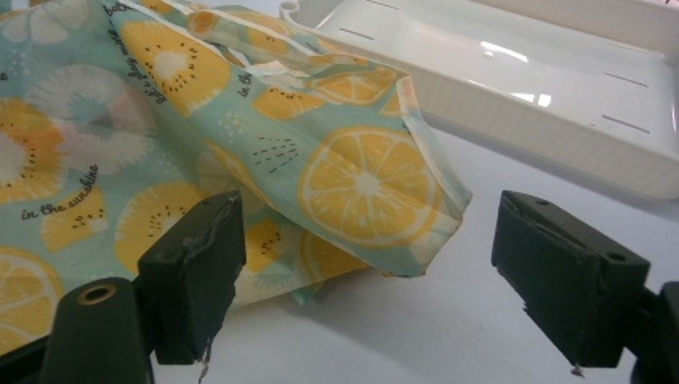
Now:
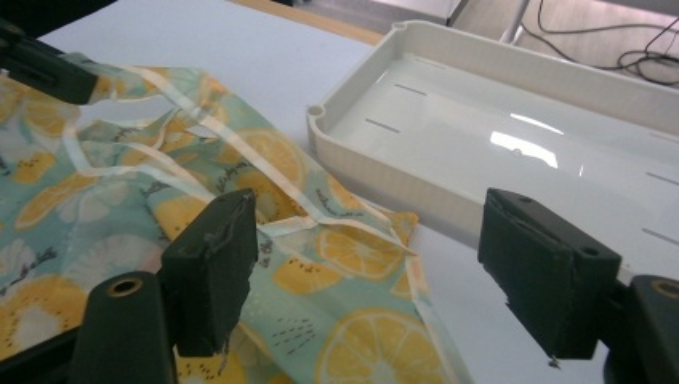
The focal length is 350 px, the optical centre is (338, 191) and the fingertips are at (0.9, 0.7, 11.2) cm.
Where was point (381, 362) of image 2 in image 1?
[366, 173]
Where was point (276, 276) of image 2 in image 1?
[255, 103]
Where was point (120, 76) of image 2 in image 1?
out of view
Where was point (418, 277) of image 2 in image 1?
[408, 95]
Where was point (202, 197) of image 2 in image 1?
[172, 27]
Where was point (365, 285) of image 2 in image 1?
[353, 108]
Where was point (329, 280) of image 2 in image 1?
[311, 104]
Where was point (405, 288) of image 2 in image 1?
[395, 107]
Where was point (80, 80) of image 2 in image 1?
out of view
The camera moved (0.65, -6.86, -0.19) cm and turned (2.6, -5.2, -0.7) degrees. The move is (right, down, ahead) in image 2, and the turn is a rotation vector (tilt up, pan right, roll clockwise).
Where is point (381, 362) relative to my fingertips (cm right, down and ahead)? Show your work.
Same point in image 1: (366, 173)
Lens distortion: small
Corrected for the turn = (366, 173) rotated by (-2.6, 5.2, 0.7) degrees = (398, 189)
Shift in y = 189 - 362 = -173 px
Pixels from centre = 189 - 191 = -2 px
Depth = (focal length · move down - pixels from centre · move ahead) / shift = (350 · (-6.86) - (-2) · (-0.19)) / (-173) = (-2401 - 0.38) / (-173) = -2401.38 / (-173) = 13.9 cm
Right of the camera = (x - centre x) · depth / focal length = (381 - 338) · 13.9 / 350 = 1.7 cm
Down from the camera = (y - centre y) · depth / focal length = (362 - 191) · 13.9 / 350 = 6.8 cm
Offset = (right, down, depth) - fingertips = (1.7, 6.8, 13.9) - (0.9, 0.7, 11.2) = (0.8, 6.1, 2.7) cm
Would closing now pinch that exact spot? no
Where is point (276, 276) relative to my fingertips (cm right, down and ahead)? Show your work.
Same point in image 1: (255, 103)
Lens distortion: small
Corrected for the turn = (255, 103) rotated by (-2.6, 5.2, 0.7) degrees = (290, 120)
Shift in y = 120 - 276 = -156 px
Pixels from centre = 120 - 191 = -71 px
Depth = (focal length · move down - pixels from centre · move ahead) / shift = (350 · (-6.86) - (-71) · (-0.19)) / (-156) = (-2401 - 13.49) / (-156) = -2414.49 / (-156) = 15.5 cm
Right of the camera = (x - centre x) · depth / focal length = (276 - 338) · 15.5 / 350 = -2.7 cm
Down from the camera = (y - centre y) · depth / focal length = (276 - 191) · 15.5 / 350 = 3.8 cm
Offset = (right, down, depth) - fingertips = (-2.7, 3.8, 15.5) - (0.9, 0.7, 11.2) = (-3.6, 3.1, 4.3) cm
Would closing now pinch that exact spot? no
